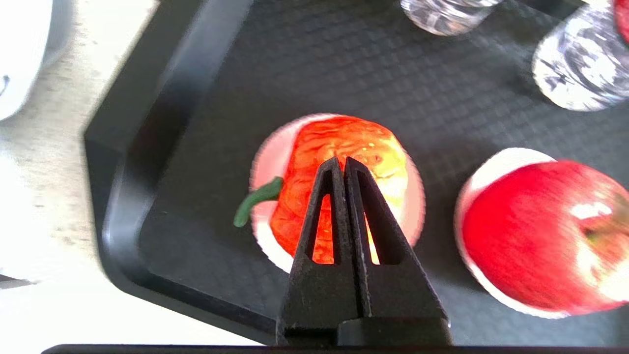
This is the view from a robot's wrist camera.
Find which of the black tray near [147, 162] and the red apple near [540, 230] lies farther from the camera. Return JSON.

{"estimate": "black tray"}

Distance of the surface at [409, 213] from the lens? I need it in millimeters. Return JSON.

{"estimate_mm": 198}

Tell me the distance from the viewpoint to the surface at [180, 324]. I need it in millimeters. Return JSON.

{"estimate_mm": 188}

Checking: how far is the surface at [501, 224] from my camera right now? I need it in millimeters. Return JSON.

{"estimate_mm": 165}

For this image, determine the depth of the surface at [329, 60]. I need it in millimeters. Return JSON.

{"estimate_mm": 228}

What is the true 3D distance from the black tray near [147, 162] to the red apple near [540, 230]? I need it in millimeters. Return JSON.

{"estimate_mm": 217}

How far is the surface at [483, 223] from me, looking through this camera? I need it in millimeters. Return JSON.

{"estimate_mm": 176}

